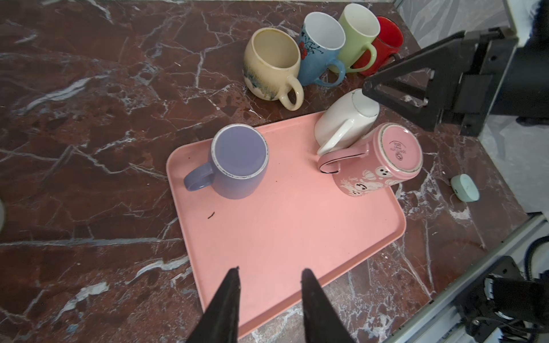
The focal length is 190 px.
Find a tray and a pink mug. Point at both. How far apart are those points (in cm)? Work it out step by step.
Tray: pixel (298, 225), depth ≈ 32.7 cm
Pink mug: pixel (382, 161), depth ≈ 26.8 cm
Offset across the image ≈ 14.7 cm
Depth offset = 32.7 - 26.8 = 5.9 cm
Total distance = √(offset across the image² + depth offset²) = √(14.7² + 5.9²) = 15.8 cm
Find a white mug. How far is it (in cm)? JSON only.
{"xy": [346, 122], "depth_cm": 31.3}
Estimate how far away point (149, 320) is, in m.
0.24
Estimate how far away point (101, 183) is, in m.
0.28
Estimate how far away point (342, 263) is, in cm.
32.7
